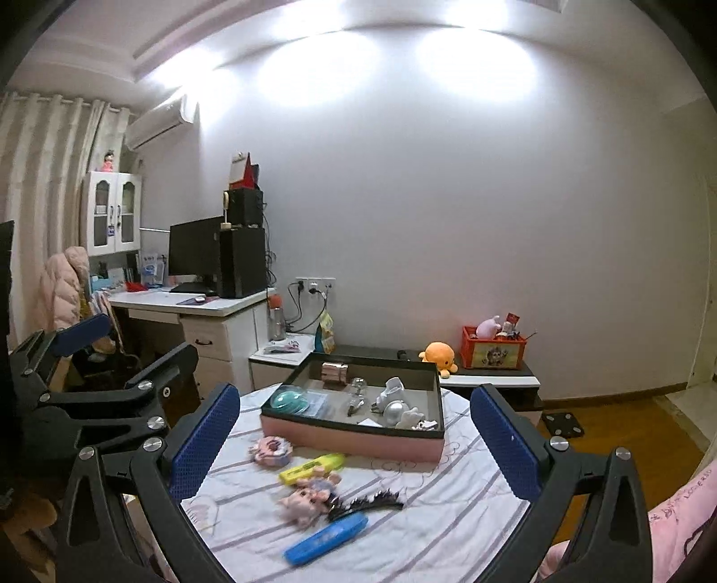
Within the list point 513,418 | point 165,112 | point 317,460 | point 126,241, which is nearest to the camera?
point 513,418

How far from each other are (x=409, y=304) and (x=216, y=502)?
1.349 m

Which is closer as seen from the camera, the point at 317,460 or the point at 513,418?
the point at 513,418

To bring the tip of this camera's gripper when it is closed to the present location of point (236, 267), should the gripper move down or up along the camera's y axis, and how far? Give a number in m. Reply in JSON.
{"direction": "up", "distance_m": 0.237}

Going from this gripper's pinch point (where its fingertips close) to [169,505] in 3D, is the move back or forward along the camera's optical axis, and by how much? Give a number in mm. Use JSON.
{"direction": "back", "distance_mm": 88}

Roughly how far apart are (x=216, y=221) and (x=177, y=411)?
4.044ft

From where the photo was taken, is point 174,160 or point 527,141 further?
point 174,160

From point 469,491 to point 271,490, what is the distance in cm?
25.7

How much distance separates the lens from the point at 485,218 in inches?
50.92

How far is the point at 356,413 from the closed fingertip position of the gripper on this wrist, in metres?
0.374

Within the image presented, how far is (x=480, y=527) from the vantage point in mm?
215

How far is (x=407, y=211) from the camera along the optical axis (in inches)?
54.27

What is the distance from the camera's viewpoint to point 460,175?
1268 mm

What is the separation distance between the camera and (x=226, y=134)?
1.484 m

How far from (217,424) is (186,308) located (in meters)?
1.325

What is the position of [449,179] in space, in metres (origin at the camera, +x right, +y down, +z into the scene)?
(0.513, -0.679, 1.288)

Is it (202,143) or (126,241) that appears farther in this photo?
(126,241)

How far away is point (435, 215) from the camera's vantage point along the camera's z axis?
4.431ft

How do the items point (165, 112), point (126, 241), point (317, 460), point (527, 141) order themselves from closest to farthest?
point (317, 460) → point (527, 141) → point (165, 112) → point (126, 241)

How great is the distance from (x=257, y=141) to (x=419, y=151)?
1000 mm

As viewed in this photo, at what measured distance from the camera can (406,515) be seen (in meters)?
0.255

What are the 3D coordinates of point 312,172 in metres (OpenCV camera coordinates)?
(-0.231, -0.769, 1.431)

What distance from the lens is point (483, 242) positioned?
1326mm

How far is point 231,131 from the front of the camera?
1471 mm

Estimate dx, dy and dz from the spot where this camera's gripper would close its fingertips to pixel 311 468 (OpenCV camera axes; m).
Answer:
(-0.054, 0.169, 0.179)

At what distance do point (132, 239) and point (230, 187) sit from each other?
1344 millimetres

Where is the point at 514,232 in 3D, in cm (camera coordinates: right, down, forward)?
(87.3, -40.6, 127.3)
